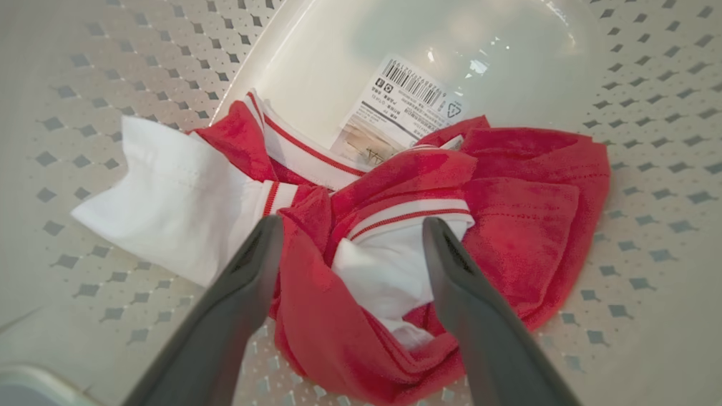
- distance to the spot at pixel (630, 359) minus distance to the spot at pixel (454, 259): 3.5 cm.
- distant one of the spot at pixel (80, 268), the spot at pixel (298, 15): The spot at pixel (298, 15).
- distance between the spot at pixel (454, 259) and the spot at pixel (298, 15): 18.0 cm.
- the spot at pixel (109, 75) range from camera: 12.5 cm.
